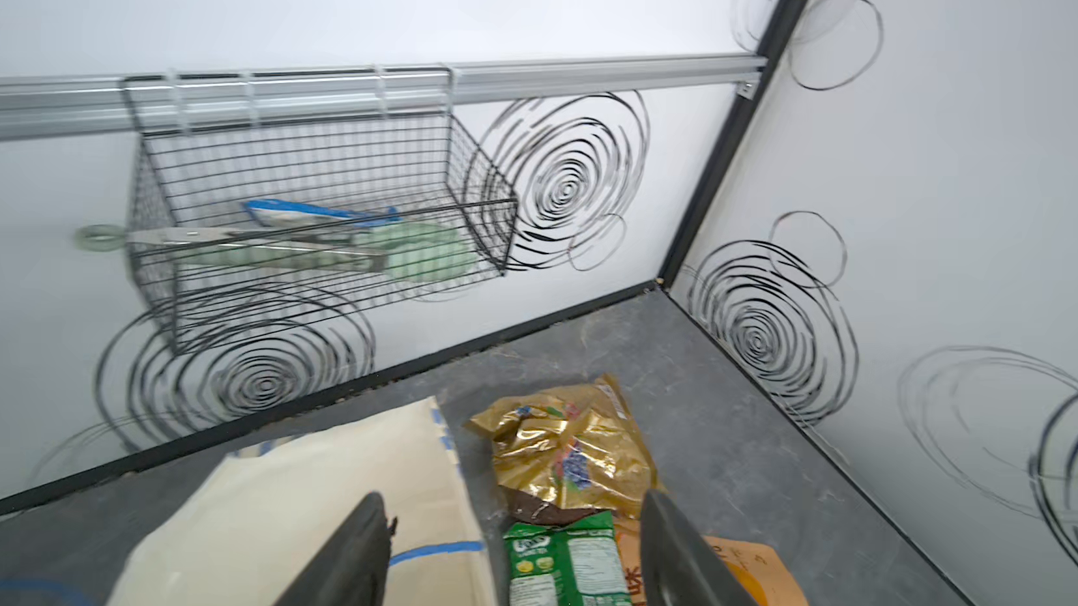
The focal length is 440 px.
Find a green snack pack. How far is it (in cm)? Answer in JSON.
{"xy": [570, 603], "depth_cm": 45.9}
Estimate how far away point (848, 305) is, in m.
0.66
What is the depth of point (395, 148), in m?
0.47
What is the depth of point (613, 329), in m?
0.80
